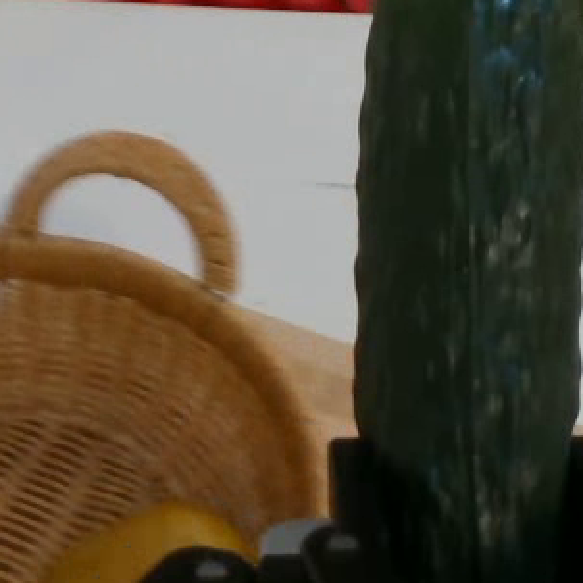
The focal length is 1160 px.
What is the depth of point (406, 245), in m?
0.16
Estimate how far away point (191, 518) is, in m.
0.43
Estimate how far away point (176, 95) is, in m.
0.71
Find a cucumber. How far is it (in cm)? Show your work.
Location: (474, 108)
Opposite edges: (357, 260), (580, 263)
Span in the image = √((580 − 357)² + (263 − 260)²) = 223 px
True span ≈ 3.1 cm
Depth = focal length × true span / span in the image = 1160 × 3.1 / 223 = 16.1 cm
